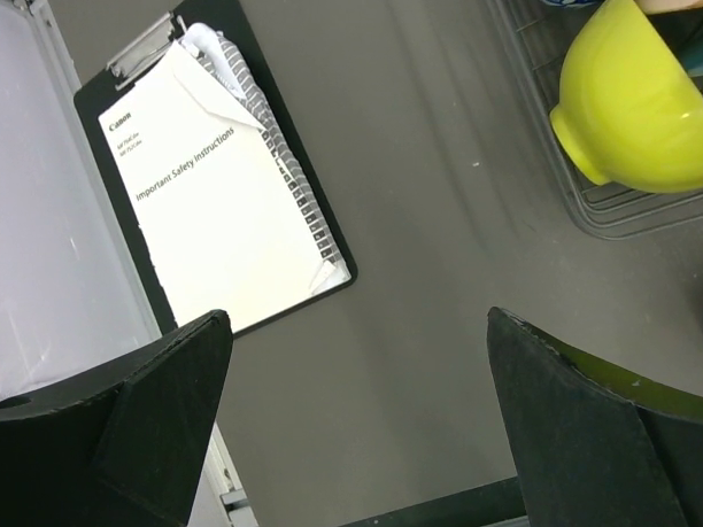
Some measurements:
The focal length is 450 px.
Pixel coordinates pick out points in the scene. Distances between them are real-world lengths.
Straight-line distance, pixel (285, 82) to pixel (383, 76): 89 millimetres.
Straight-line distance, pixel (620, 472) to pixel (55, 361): 468 millimetres.
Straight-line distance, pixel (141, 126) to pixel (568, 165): 381 millimetres.
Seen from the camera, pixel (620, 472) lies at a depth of 71 millimetres.
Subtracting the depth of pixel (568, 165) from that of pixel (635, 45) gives -121 millimetres.
